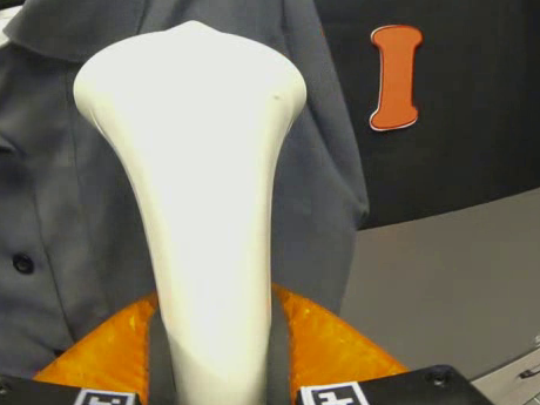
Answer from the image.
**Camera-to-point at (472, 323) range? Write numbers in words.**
Three hundred fifty-six millimetres

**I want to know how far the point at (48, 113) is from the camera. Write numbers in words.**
One hundred seventy-four millimetres

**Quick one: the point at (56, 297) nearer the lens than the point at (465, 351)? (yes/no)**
Yes

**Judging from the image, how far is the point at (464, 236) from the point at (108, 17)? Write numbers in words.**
Five hundred forty-nine millimetres

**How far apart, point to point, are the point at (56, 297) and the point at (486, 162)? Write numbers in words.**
One thousand three hundred sixty-nine millimetres

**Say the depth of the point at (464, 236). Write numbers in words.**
Five hundred seventeen millimetres

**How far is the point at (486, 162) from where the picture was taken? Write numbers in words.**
One thousand two hundred three millimetres

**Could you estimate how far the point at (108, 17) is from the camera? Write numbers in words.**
One hundred fifty-eight millimetres

